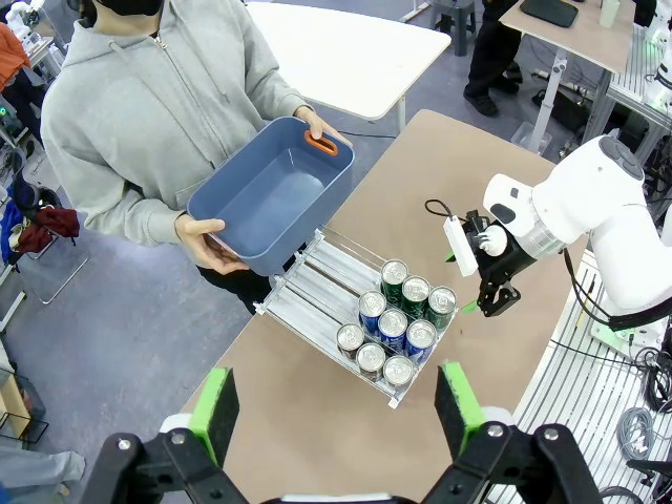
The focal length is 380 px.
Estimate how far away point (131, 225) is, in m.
0.644
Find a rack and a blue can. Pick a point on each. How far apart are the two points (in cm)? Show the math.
Rack: at (313, 298), depth ≈ 84.4 cm
Blue can: at (393, 322), depth ≈ 65.1 cm
Gap across the image ≈ 15.3 cm
Depth gap = 84.4 - 65.1 = 19.3 cm
Distance = sqrt(gap across the image^2 + depth gap^2) = sqrt(15.3^2 + 19.3^2) = 24.6 cm
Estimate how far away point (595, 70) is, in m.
2.339
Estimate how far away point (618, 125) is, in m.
1.713
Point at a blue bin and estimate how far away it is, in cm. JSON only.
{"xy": [286, 183], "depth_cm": 76.5}
